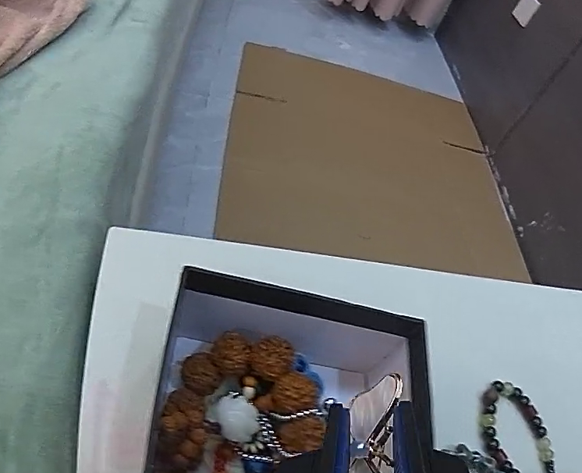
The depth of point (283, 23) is 54.7 inches.
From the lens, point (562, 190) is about 37.2 inches away.
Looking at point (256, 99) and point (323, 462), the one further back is point (256, 99).
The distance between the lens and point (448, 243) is 39.1 inches.
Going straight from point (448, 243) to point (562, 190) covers 11.7 inches.
